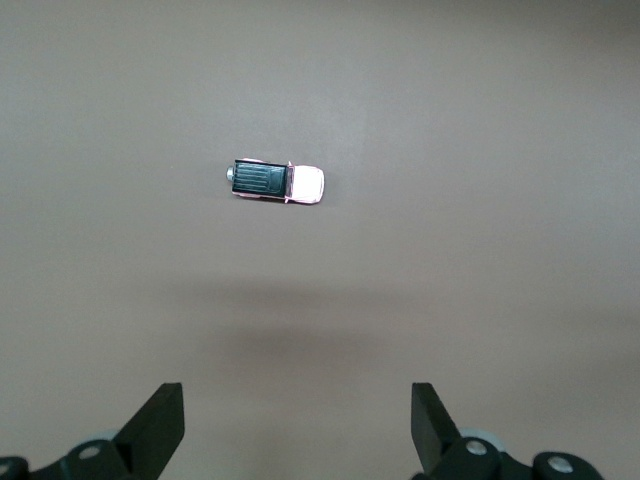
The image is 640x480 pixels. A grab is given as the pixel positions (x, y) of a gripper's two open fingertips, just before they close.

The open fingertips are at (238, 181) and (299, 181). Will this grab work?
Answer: No

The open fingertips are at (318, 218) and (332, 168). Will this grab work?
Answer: No

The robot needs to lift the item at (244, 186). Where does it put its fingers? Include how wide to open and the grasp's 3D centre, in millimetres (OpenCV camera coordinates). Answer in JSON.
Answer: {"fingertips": [[275, 205], [278, 158]], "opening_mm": 66, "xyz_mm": [-65, -88, 547]}

